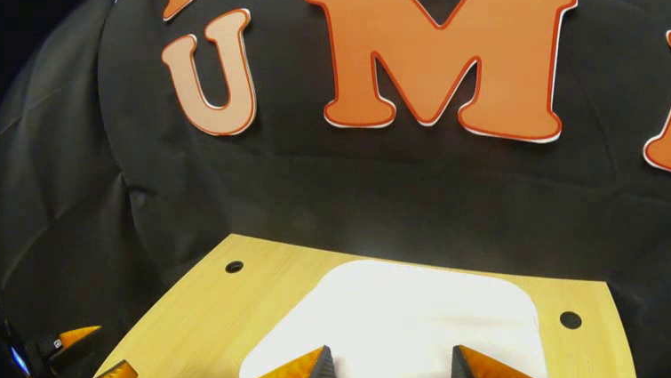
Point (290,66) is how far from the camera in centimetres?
40.2
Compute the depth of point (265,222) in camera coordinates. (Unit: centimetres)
69.8
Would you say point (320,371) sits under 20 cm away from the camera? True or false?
true
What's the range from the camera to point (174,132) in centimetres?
63.7
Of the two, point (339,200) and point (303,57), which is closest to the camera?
point (303,57)
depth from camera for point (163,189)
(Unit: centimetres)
70.5
